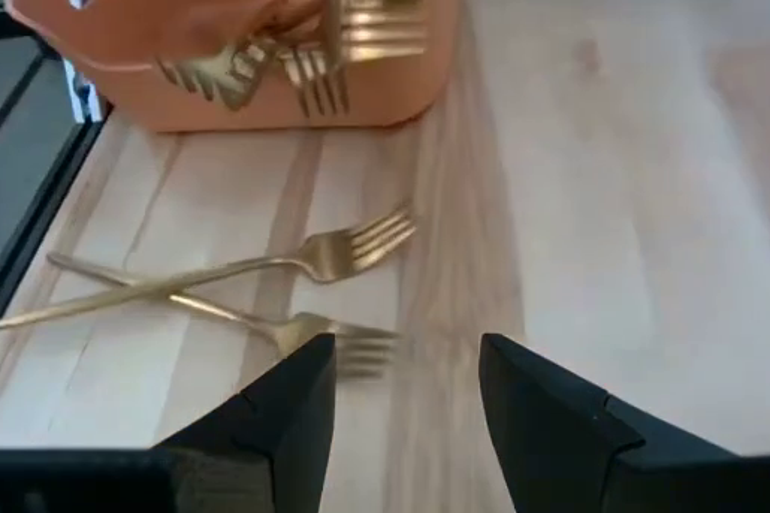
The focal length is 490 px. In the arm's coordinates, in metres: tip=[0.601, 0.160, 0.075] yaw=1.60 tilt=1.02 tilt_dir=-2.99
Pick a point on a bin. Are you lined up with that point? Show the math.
Bin: at (254, 83)
Where the gripper would land, going straight down: (440, 442)
Offset right in the image ≈ -0.055 m
Offset up in the image ≈ 0.120 m
Image right, in the arm's axes = (cos(yaw), sin(yaw)) = (cos(1.60), sin(1.60)) = (-0.029, 1.000)
Image up, in the arm's axes = (-sin(yaw), cos(yaw)) = (-1.000, -0.029)
Move = offset right * image right + offset up * image up = -0.055 * (-0.029, 1.000) + 0.120 * (-1.000, -0.029) = (-0.118, -0.058) m
New position = tip + move = (0.601, 0.160) + (-0.118, -0.058) = (0.483, 0.102) m
Distance to move = sqrt((-0.118)^2 + (-0.058)^2) = 0.131 m
Lined up (within 0.02 m)? 0.131 >= 0.02, so no
